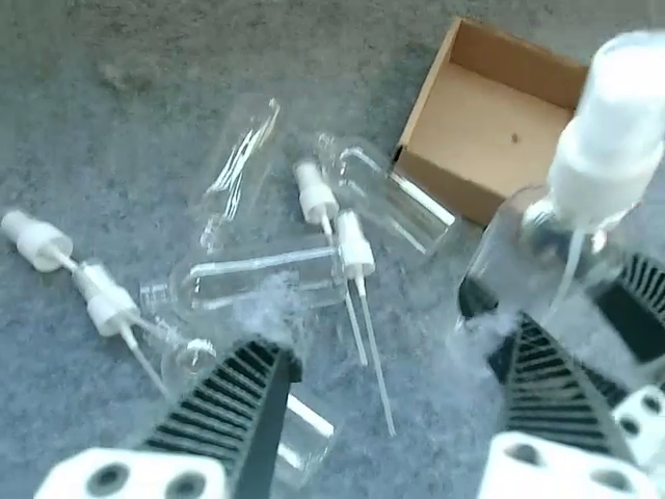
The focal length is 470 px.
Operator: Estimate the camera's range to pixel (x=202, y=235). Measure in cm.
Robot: 30.3 cm
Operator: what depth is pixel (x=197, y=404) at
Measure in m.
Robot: 0.094 m
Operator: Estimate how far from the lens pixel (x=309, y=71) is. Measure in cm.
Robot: 38.3 cm
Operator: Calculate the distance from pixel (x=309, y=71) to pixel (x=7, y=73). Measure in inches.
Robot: 8.8 in
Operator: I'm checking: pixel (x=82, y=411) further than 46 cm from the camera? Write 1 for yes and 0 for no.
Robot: 0
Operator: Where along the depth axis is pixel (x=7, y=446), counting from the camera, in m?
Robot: 0.236 m
